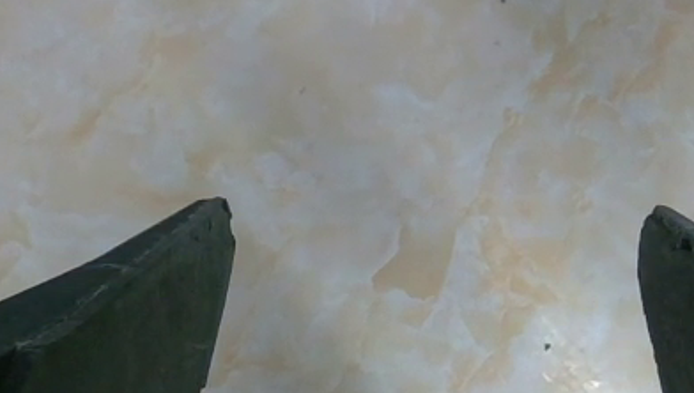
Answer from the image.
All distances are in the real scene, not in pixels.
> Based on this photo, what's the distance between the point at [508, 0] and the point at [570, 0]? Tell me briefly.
Looks like 0.029 metres.
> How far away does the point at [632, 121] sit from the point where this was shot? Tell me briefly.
The point at [632, 121] sits about 0.336 metres away.
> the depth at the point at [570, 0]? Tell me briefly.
Around 0.344 metres.
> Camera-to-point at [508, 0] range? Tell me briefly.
I'd estimate 0.348 metres.
